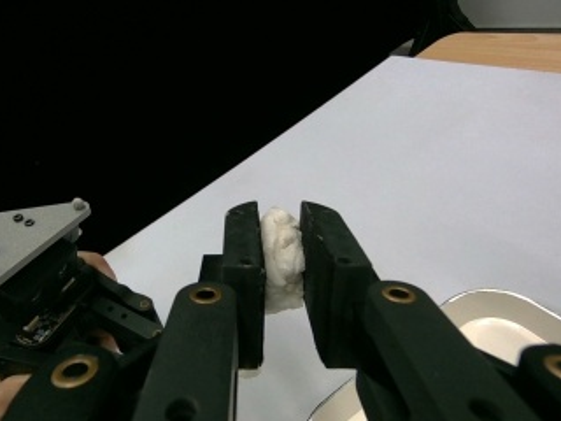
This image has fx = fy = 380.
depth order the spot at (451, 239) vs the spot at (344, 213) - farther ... The spot at (344, 213)
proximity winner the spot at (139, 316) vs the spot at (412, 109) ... The spot at (139, 316)
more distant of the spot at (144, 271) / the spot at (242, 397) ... The spot at (144, 271)
